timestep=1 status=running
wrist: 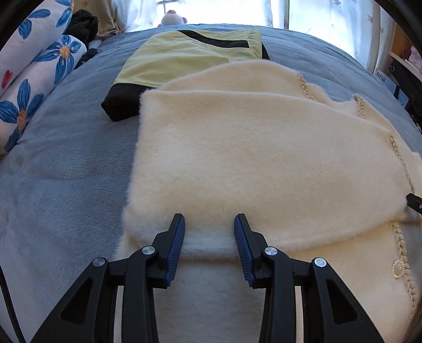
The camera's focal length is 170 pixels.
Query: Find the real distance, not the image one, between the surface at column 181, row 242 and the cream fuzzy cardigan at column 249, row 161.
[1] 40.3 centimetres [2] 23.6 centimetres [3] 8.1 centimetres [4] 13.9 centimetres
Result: 3
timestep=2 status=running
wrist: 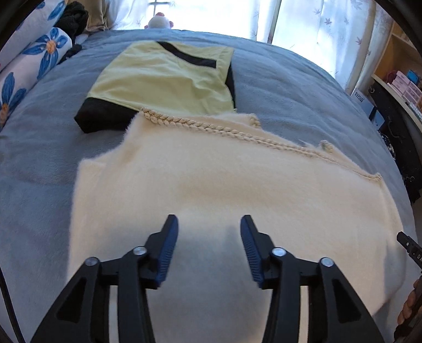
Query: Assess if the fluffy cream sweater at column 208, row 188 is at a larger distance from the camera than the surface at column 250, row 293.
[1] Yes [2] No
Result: 1
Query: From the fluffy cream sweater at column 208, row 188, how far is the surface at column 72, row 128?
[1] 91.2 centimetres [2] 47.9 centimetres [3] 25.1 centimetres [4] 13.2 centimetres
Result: 3
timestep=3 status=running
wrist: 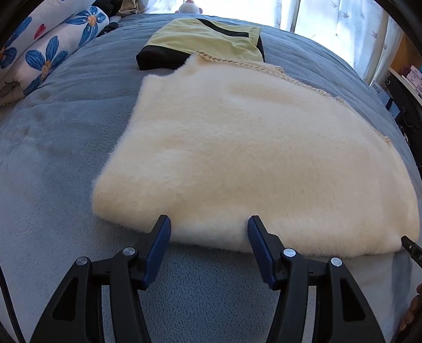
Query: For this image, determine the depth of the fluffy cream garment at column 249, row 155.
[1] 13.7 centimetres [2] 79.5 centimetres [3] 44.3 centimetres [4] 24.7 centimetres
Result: 1
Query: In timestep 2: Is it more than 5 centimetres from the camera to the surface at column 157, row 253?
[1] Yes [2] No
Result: 1
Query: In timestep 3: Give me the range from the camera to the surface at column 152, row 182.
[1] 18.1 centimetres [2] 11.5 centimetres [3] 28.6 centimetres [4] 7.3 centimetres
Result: 2
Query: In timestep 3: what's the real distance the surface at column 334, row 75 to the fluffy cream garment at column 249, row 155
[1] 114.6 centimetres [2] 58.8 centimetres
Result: 2
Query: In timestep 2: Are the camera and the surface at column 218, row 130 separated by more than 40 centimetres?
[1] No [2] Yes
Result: 1
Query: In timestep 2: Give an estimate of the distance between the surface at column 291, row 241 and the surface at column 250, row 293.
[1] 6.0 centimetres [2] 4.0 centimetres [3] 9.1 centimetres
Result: 1
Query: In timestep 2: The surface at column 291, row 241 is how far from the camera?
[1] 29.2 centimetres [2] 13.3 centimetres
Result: 2
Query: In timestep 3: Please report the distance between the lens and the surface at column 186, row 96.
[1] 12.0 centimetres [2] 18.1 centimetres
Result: 2
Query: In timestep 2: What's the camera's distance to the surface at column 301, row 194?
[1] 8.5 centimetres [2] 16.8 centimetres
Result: 2
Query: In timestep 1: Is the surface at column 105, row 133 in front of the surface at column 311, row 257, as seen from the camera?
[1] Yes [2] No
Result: 2
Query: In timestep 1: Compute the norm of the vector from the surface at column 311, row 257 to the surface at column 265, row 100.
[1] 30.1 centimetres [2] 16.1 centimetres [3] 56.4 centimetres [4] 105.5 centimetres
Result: 2
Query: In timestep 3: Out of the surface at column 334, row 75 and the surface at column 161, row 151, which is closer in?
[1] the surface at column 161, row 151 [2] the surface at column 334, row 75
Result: 1
